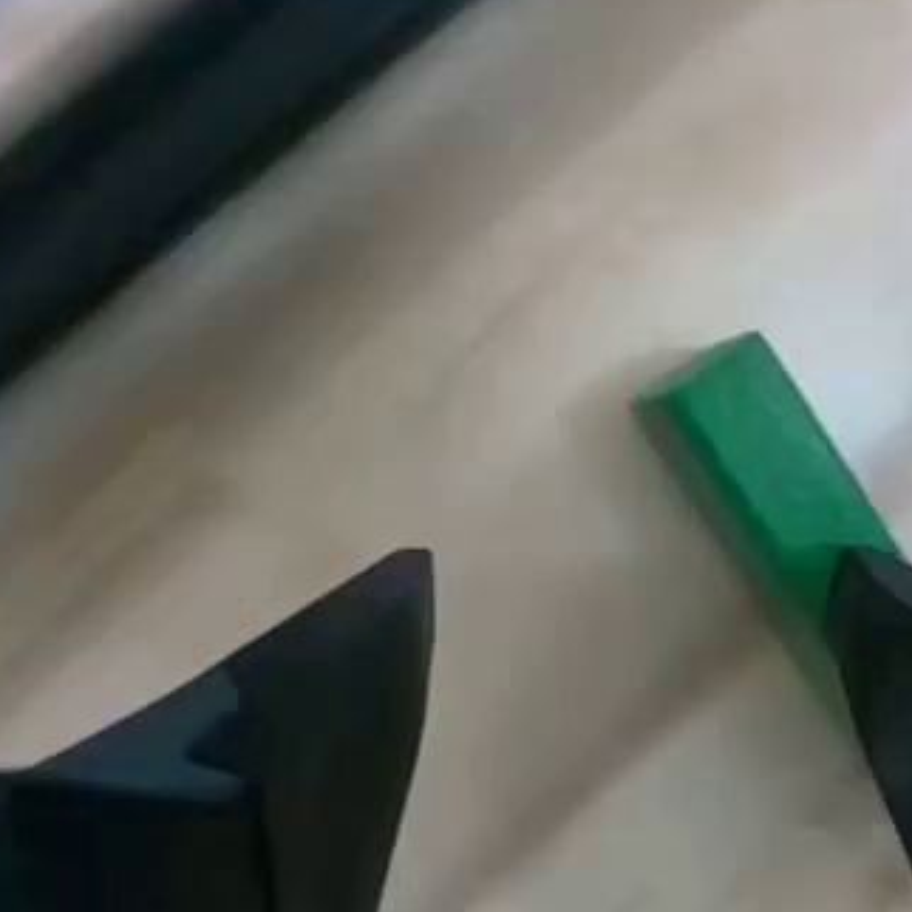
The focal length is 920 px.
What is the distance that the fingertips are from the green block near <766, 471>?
My estimate: 0.9in.
